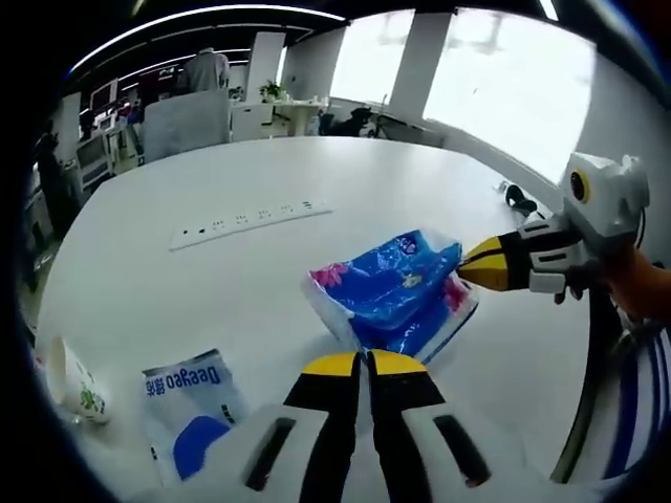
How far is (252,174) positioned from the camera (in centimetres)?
46.8

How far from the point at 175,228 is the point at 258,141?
0.561 m

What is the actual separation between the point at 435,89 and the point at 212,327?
2933 millimetres

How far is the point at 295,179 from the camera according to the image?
0.476 m

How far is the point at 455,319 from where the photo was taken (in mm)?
171

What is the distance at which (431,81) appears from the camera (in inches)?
74.86

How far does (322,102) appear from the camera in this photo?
2.651 m

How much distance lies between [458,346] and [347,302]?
0.171 m

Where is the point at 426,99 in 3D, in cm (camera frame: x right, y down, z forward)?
(82.1, -189.8, 206.4)

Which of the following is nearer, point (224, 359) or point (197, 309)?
point (224, 359)

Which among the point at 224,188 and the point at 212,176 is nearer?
the point at 224,188

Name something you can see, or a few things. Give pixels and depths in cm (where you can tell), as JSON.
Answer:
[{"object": "tipped paper cup", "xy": [73, 383]}, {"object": "white power strip", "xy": [252, 222], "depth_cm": 33.2}, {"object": "blue flowered tissue pack", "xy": [393, 288], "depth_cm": 17.5}, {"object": "white table", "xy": [262, 168], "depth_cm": 50.5}]

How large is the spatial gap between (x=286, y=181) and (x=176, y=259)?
0.300 m

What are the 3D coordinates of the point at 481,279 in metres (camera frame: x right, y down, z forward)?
(0.104, 0.018, 0.164)

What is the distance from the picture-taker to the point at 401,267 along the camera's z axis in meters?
0.190

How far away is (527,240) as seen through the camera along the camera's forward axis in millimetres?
152

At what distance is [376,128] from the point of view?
250.0cm
